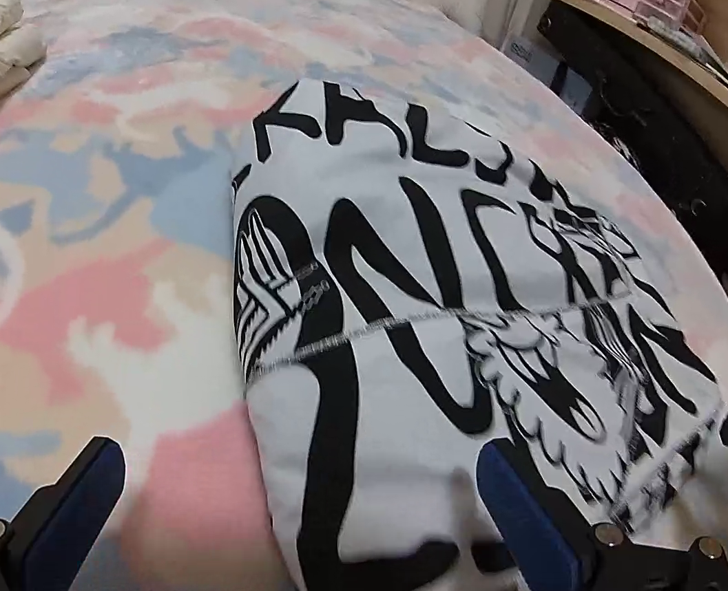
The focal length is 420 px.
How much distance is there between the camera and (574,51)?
89.5 centimetres

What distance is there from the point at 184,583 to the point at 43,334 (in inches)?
5.83

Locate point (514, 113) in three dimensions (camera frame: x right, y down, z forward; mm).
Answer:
(237, -277, 577)

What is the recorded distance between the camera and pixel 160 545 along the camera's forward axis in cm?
13.6

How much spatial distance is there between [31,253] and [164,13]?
0.574 metres

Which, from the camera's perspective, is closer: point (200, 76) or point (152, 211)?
point (152, 211)

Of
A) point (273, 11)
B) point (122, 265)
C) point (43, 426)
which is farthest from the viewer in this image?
point (273, 11)

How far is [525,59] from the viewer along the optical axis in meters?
1.109

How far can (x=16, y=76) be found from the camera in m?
0.295

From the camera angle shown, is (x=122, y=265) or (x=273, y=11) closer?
(x=122, y=265)

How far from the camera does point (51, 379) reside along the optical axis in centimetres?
16.4

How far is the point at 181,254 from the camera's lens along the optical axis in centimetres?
23.9

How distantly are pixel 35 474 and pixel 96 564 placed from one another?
0.051m

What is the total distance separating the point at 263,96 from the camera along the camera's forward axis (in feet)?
1.294

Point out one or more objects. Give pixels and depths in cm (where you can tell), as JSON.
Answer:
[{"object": "folded printed garment", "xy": [443, 297]}, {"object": "pastel bed", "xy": [23, 283], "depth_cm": 19.0}]

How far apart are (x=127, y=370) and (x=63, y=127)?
0.887 ft

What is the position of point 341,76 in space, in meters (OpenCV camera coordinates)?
(-0.019, -0.276, 0.485)

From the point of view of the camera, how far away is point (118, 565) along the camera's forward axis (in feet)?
0.407
